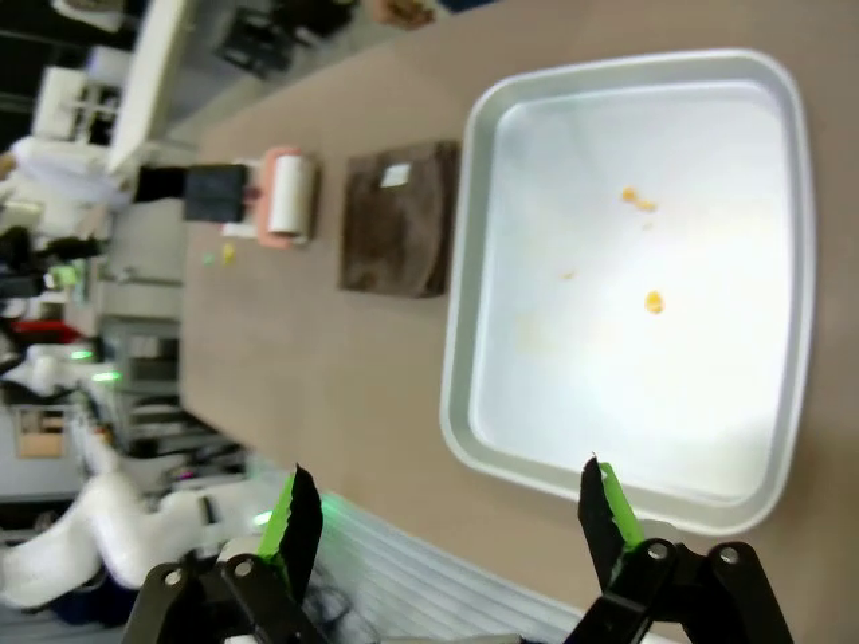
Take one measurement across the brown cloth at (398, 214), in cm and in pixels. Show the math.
Real size ≈ 16.0 cm
Endpoints: (392, 294), (404, 148)
Size in the image = √((404 - 392)² + (294 - 148)²) = 146 px
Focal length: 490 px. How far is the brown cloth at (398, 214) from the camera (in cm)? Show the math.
Distance = focal length × real size / size in the image = 490 × 16.0 / 146 = 53.7 cm
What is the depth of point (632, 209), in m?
0.36
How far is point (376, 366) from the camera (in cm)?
55.2
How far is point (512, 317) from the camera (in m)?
0.43
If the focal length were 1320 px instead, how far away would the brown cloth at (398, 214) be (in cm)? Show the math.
Distance = focal length × real size / size in the image = 1320 × 16.0 / 146 = 144.7 cm
